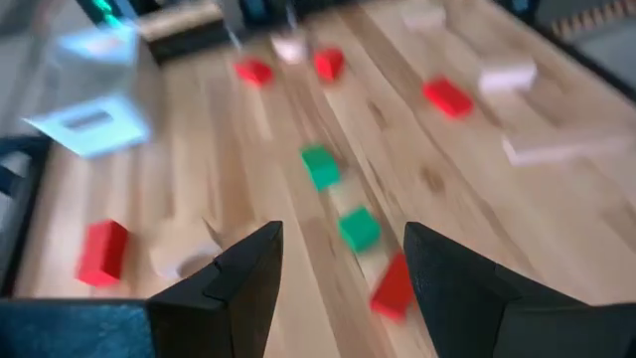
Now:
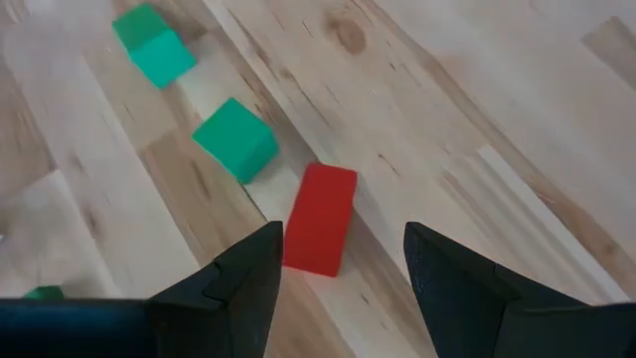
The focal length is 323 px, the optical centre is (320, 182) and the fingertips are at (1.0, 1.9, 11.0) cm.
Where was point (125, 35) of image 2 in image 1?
[310, 162]
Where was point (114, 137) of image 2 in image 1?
[288, 212]
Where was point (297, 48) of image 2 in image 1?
[402, 184]
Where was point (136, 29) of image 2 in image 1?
[316, 160]
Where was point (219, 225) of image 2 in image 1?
[337, 277]
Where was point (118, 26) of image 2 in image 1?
[305, 156]
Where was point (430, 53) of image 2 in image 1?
[487, 202]
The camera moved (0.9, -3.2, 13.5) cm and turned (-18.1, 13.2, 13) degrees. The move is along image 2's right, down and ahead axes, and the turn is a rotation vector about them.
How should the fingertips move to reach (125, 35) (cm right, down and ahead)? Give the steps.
In image 1: (310, 162)
Lens distortion: small
With the camera's turn undone = (310, 162) rotated by (18.1, -13.2, -13) degrees = (213, 64)
Shift in x = 213 - 125 = 88 px
Pixels from centre = 213 - 320 = -107 px
Depth = (focal length × move right - pixels from centre × move ahead) / shift = (323 × 0.9 - (-107) × 13.5) / 88 = (290.7 - (-1444.5)) / 88 = 1735.2 / 88 = 19.7 cm
Right of the camera ≈ -12.0 cm
Down from the camera ≈ -9.1 cm
Offset = (right, down, depth) - fingertips = (-12.0, -9.1, 19.7) - (1.0, 1.9, 11.0) = (-13.0, -11.0, 8.7) cm
Is that point where the fingertips would close? no
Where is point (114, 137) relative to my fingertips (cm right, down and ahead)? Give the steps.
In image 1: (288, 212)
Lens distortion: small
With the camera's turn undone = (288, 212) rotated by (18.1, -13.2, -13) degrees = (205, 124)
Shift in x = 205 - 114 = 91 px
Pixels from centre = 205 - 320 = -115 px
Depth = (focal length × move right - pixels from centre × move ahead) / shift = (323 × 0.9 - (-115) × 13.5) / 91 = (290.7 - (-1552.5)) / 91 = 1843.2 / 91 = 20.3 cm
Right of the camera = (x - centre x) × depth / focal length = (114 - 320) × 20.3 / 323 = -12.9 cm
Down from the camera = (y - centre y) × depth / focal length = (137 - 182) × 20.3 / 323 = -2.8 cm
Offset = (right, down, depth) - fingertips = (-12.9, -2.8, 20.3) - (1.0, 1.9, 11.0) = (-13.9, -4.7, 9.3) cm
Is that point where the fingertips would close? no
